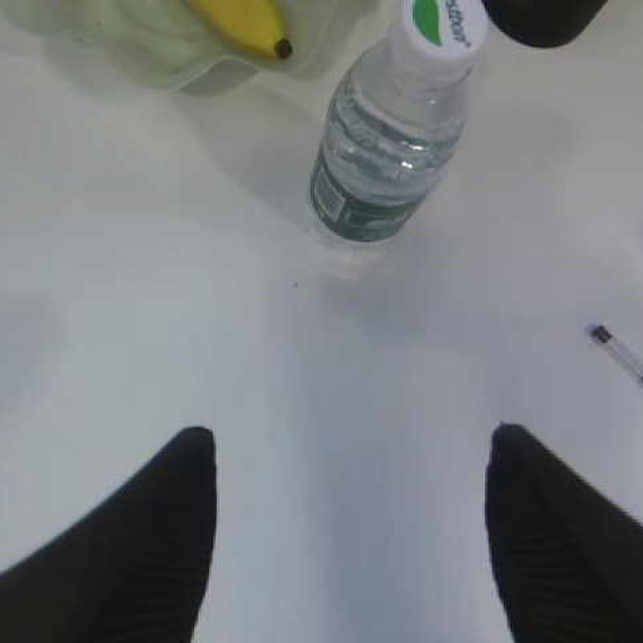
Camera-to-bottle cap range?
22.0 cm
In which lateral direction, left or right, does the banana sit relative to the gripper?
left
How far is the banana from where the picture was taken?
35.1 cm
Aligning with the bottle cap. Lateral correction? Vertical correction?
2.9 cm right, then 7.5 cm up
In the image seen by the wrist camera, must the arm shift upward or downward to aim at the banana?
up
